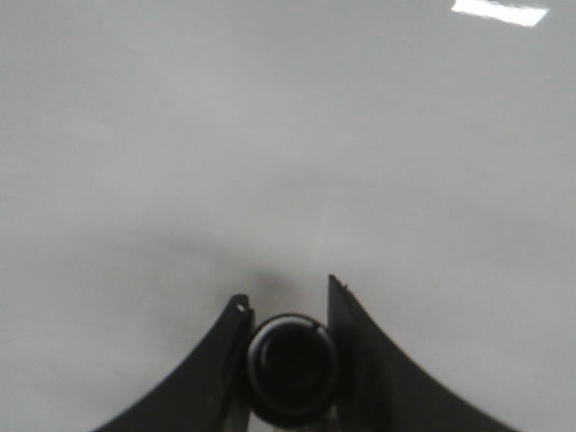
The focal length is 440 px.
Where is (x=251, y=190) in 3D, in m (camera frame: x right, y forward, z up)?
(-0.013, 0.177, 0.006)

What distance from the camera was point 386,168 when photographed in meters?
0.16

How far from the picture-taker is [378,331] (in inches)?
3.57

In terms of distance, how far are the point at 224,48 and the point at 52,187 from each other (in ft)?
0.32

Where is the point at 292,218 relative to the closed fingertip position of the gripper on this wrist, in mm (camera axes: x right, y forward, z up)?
(0, 61, 27)

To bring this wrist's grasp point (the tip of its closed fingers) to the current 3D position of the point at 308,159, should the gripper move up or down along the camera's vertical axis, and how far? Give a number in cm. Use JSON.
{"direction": "up", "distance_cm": 4.9}

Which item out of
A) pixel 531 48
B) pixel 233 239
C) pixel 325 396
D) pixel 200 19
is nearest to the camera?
pixel 325 396

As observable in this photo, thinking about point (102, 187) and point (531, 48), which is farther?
point (102, 187)

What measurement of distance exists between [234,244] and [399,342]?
0.08 m

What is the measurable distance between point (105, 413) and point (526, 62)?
0.25 m

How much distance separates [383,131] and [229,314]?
0.301 feet

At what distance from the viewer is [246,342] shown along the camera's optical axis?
3.62 inches

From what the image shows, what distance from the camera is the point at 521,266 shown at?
0.17 metres

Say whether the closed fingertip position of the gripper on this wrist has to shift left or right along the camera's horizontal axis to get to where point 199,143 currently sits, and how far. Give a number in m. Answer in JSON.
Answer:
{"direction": "left", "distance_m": 0.037}

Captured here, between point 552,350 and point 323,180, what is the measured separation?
0.371 ft

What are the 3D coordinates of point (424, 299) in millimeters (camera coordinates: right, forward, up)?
(56, 180, -38)

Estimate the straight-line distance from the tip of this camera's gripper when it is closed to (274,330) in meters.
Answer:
0.03

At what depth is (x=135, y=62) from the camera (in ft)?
0.57

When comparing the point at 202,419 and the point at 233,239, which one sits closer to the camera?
the point at 202,419

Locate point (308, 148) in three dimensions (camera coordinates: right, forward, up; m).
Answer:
(0.009, 0.166, 0.021)

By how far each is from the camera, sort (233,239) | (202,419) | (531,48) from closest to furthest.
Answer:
1. (202,419)
2. (531,48)
3. (233,239)

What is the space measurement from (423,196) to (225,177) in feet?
0.25

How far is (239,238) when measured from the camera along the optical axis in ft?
0.61

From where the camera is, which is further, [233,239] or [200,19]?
[233,239]

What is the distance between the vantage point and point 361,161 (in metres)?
0.16

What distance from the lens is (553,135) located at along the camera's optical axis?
0.15 metres

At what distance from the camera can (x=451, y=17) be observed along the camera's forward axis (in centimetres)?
14.7
